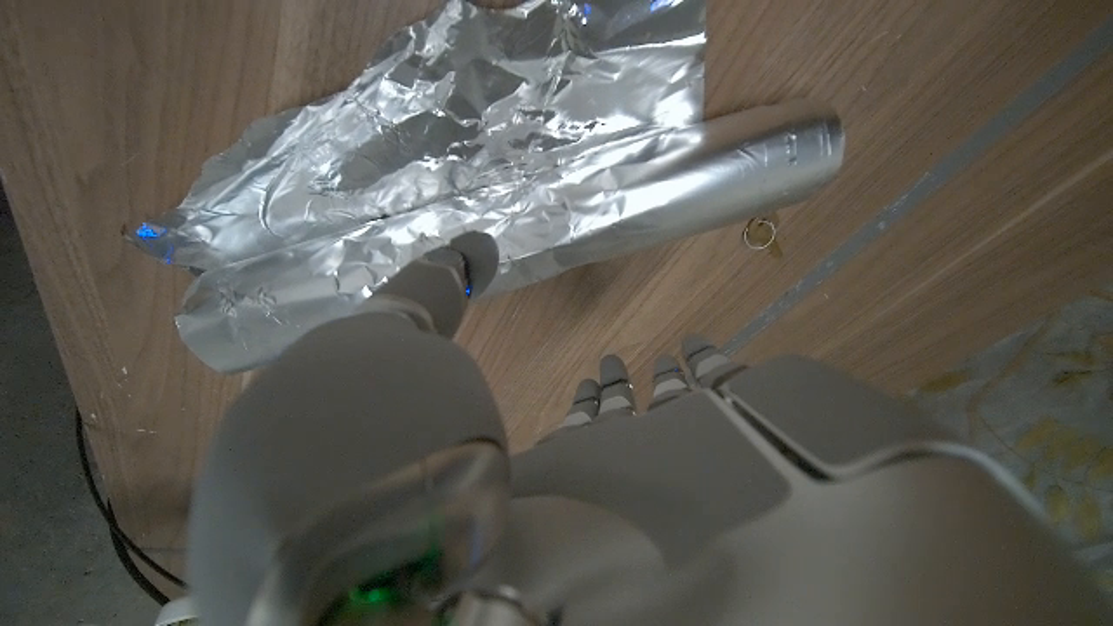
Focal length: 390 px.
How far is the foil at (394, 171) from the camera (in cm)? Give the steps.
Actual span ≈ 31.0 cm
Edge pixels: (143, 249), (703, 77)
Span in the image = sqrt((703 - 143)^2 + (249 - 77)^2) = 586 px
Depth = focal length * actual span / span in the image = 390 * 31.0 / 586 = 20.6 cm
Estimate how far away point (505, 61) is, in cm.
17.6
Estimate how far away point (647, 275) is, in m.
0.283
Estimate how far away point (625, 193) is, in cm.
18.8
